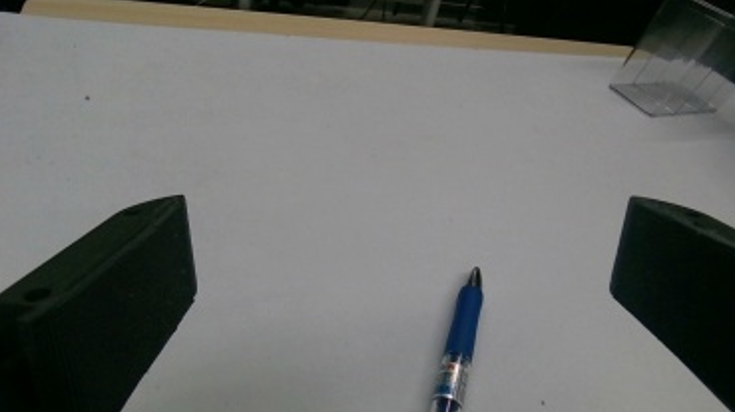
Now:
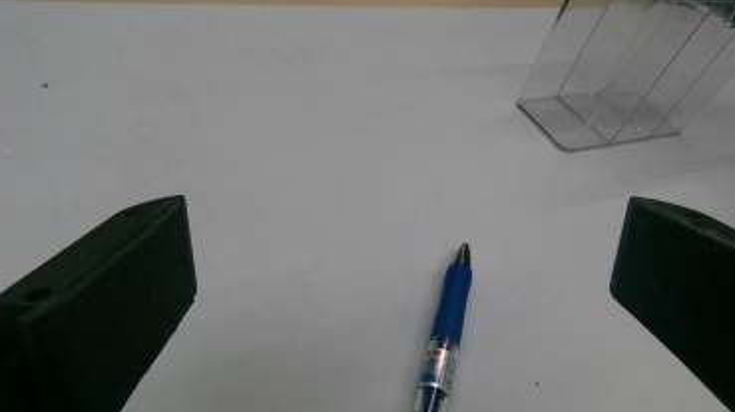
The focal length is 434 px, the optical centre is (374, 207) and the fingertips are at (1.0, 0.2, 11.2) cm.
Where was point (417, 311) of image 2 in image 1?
[430, 326]
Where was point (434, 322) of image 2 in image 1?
[447, 339]
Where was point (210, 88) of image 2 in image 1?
[238, 109]
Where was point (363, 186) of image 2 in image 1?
[379, 208]
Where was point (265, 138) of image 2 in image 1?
[289, 158]
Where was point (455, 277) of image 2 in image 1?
[466, 299]
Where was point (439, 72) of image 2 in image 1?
[450, 107]
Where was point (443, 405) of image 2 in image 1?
out of view
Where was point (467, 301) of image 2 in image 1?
[478, 320]
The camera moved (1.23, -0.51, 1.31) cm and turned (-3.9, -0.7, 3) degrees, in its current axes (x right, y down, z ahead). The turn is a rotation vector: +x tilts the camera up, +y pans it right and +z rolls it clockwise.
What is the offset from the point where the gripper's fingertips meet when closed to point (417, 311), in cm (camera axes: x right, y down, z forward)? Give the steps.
Same point in image 1: (430, 326)
Lens distortion: small
With the camera's turn undone = (430, 326) rotated by (3.9, 0.7, -3) degrees = (440, 292)
Parallax in x = 440 - 417 = 23 px
Pixels from centre = 440 - 374 = 66 px
Depth = (focal length * move right - pixels from centre * move ahead) / parallax = (434 * 1.23 - 66 * 1.31) / 23 = (533.82 - 86.46) / 23 = 447.36 / 23 = 19.5 cm
Right of the camera = (x - centre x) * depth / focal length = (417 - 374) * 19.5 / 434 = 1.9 cm
Down from the camera = (y - centre y) * depth / focal length = (311 - 207) * 19.5 / 434 = 4.7 cm
From the fingertips = (right, down, depth) - fingertips = (1.9, 4.7, 19.5) - (1.0, 0.2, 11.2) = (0.9, 4.5, 8.3) cm
Is that point where the fingertips would close? no
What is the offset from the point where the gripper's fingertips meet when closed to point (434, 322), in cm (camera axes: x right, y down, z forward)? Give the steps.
Same point in image 1: (447, 339)
Lens distortion: small
With the camera's turn undone = (447, 339) rotated by (3.9, 0.7, -3) degrees = (457, 304)
Parallax in x = 457 - 434 = 23 px
Pixels from centre = 457 - 374 = 83 px
Depth = (focal length * move right - pixels from centre * move ahead) / parallax = (434 * 1.23 - 83 * 1.31) / 23 = (533.82 - 108.73) / 23 = 425.09 / 23 = 18.5 cm
Right of the camera = (x - centre x) * depth / focal length = (434 - 374) * 18.5 / 434 = 2.6 cm
Down from the camera = (y - centre y) * depth / focal length = (322 - 207) * 18.5 / 434 = 4.9 cm
From the fingertips = (right, down, depth) - fingertips = (2.6, 4.9, 18.5) - (1.0, 0.2, 11.2) = (1.6, 4.7, 7.3) cm
Is that point where the fingertips would close? no
